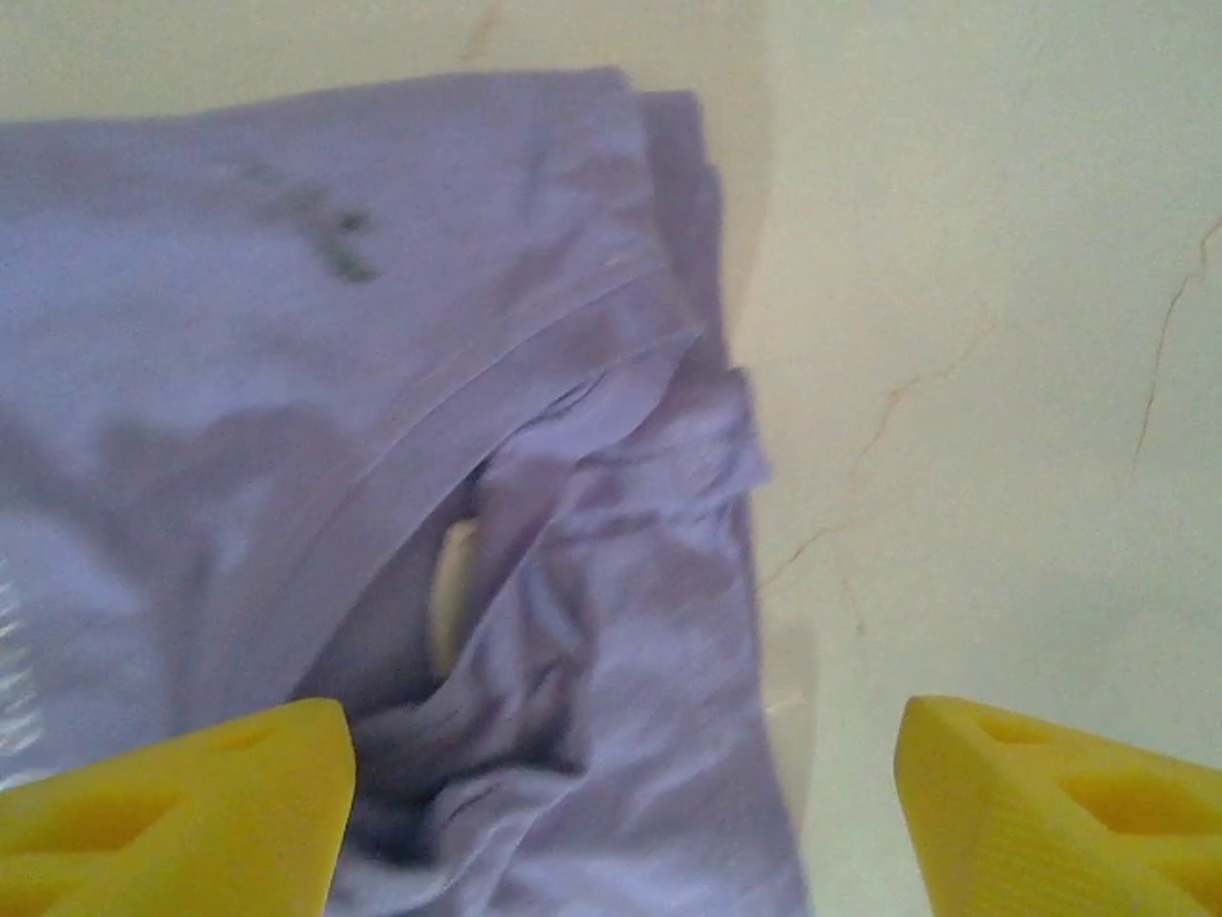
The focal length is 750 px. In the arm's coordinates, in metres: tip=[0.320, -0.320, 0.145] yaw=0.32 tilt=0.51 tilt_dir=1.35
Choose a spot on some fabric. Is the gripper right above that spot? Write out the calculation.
Fabric: at (316, 329)
Where the gripper would land: (511, 589)
Offset right in the image: about -0.044 m
Offset up in the image: about 0.063 m
Image right, in the arm's axes = (cos(yaw), sin(yaw)) = (cos(0.32), sin(0.32)) = (0.949, 0.315)
Image up, in the arm's axes = (-sin(yaw), cos(yaw)) = (-0.315, 0.949)
Move = offset right * image right + offset up * image up = -0.044 * (0.949, 0.315) + 0.063 * (-0.315, 0.949) = (-0.062, 0.046) m
New position = tip + move = (0.320, -0.320) + (-0.062, 0.046) = (0.258, -0.274) m
Distance to move = sqrt((-0.062)^2 + 0.046^2) = 0.077 m
Lined up (within 0.02 m)? 0.077 >= 0.02, so no
